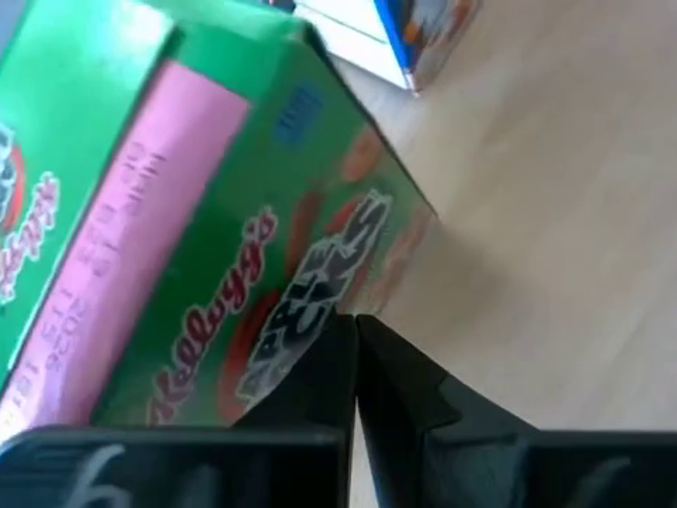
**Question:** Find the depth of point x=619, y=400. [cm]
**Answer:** 13.5 cm

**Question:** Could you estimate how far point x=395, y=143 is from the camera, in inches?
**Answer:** 6.4 in

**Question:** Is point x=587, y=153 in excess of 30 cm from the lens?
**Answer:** Nope

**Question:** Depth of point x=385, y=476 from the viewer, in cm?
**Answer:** 7.8 cm

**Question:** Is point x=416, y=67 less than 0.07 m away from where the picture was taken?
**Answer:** Nope

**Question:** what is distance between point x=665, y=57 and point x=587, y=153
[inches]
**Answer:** 1.4 in

